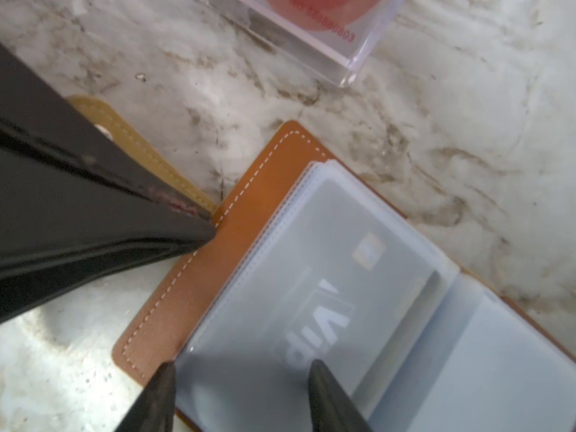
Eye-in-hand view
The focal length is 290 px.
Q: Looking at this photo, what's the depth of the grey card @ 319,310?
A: 4.0 inches
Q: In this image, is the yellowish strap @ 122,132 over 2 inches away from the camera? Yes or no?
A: yes
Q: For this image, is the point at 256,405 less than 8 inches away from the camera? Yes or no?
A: yes
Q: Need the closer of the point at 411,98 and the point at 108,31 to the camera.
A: the point at 108,31
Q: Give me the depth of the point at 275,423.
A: 3.7 inches
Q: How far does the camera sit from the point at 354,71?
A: 4.6 inches
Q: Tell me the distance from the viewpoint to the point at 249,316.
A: 3.8 inches
